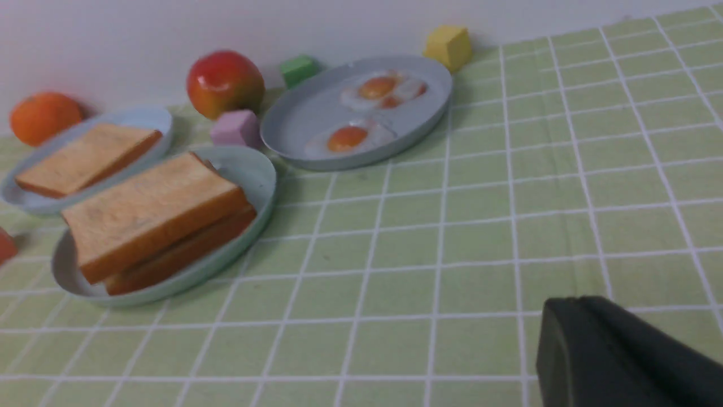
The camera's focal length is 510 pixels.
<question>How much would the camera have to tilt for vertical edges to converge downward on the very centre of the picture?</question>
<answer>~52°</answer>
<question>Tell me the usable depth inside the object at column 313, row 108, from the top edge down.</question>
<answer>~0.6 inches</answer>
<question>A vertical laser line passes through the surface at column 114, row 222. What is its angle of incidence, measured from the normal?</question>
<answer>~7°</answer>
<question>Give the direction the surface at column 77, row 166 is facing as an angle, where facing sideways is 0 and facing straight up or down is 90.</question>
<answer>~89°</answer>
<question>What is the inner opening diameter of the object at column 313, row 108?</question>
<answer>~7.0 inches</answer>
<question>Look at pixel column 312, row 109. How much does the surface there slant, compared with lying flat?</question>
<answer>~3°</answer>
